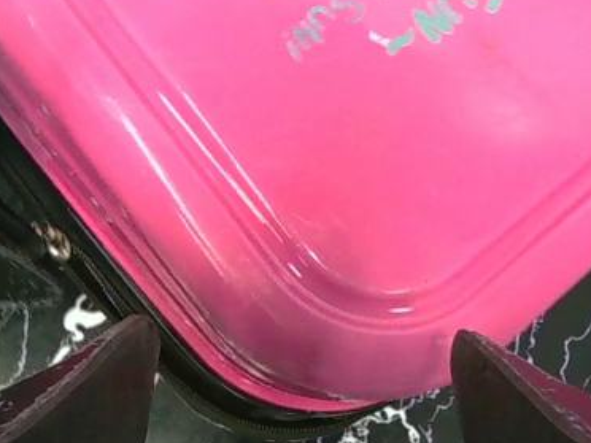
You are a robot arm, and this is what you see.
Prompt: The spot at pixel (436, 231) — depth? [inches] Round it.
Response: 6 inches

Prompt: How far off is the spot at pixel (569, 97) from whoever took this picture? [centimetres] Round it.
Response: 18 centimetres

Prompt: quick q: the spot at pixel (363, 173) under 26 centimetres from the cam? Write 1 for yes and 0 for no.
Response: 1

